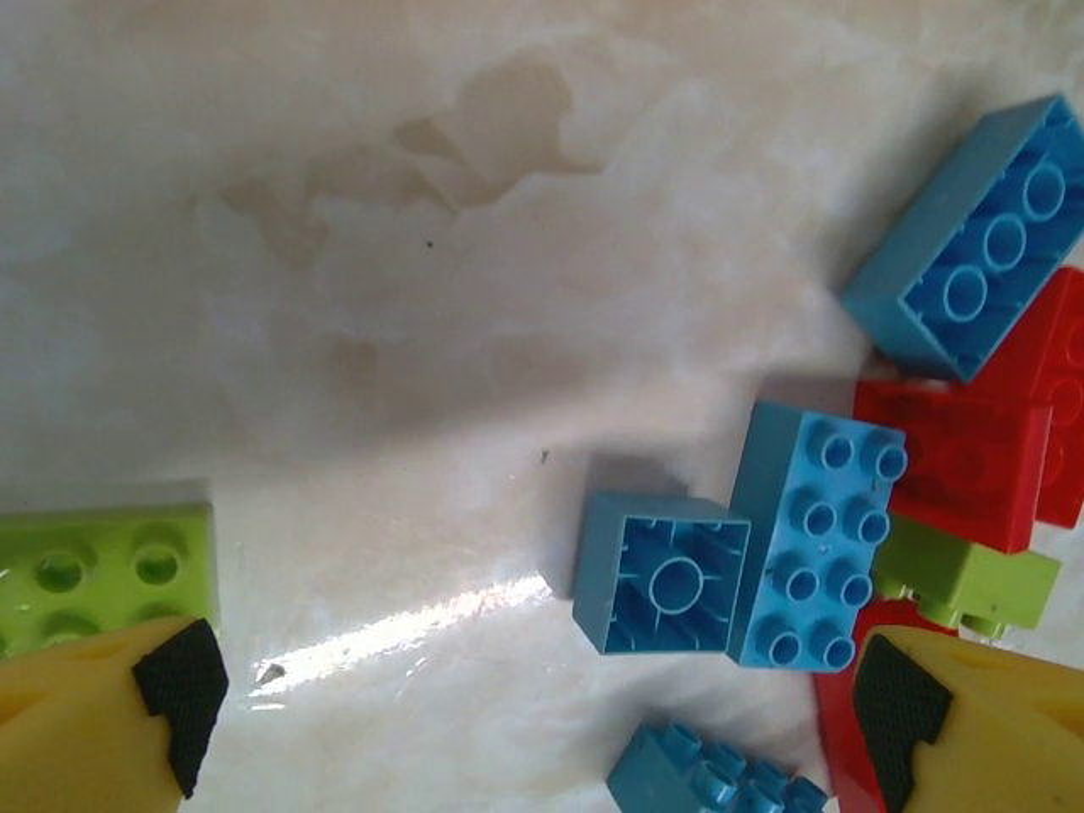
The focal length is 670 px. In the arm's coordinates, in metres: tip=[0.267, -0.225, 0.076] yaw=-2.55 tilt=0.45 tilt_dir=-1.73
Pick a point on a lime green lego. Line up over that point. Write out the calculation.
Lime green lego: at (80, 575)
Going straight down, the gripper lands at: (449, 526)
Error right in the image: about -0.073 m
Error up in the image: about -0.001 m
Image right, in the arm's axes = (cos(yaw), sin(yaw)) = (cos(-2.55), sin(-2.55)) = (-0.830, -0.558)
Image up, in the arm's axes = (-sin(yaw), cos(yaw)) = (0.558, -0.830)
Move = error right * image right + error up * image up = -0.073 * (-0.830, -0.558) + (-0.001) * (0.558, -0.830) = (0.060, 0.042) m
Target = tip + move = (0.267, -0.225) + (0.060, 0.042) = (0.327, -0.183) m
Length of the move = sqrt(0.060^2 + 0.042^2) = 0.073 m
Lined up to begin with (within 0.02 m)? 0.073 >= 0.02, so no
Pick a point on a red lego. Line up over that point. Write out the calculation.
Red lego: at (976, 447)
Going straight down, the gripper lands at: (449, 526)
Error right in the image: about 0.112 m
Error up in the image: about 0.019 m
Image right, in the arm's axes = (cos(yaw), sin(yaw)) = (cos(-2.55), sin(-2.55)) = (-0.830, -0.558)
Image up, in the arm's axes = (-sin(yaw), cos(yaw)) = (0.558, -0.830)
Move = error right * image right + error up * image up = 0.112 * (-0.830, -0.558) + 0.019 * (0.558, -0.830) = (-0.082, -0.078) m
Target = tip + move = (0.267, -0.225) + (-0.082, -0.078) = (0.185, -0.303) m
Length of the move = sqrt((-0.082)^2 + (-0.078)^2) = 0.113 m
Lined up to begin with (within 0.02 m)? 0.113 >= 0.02, so no
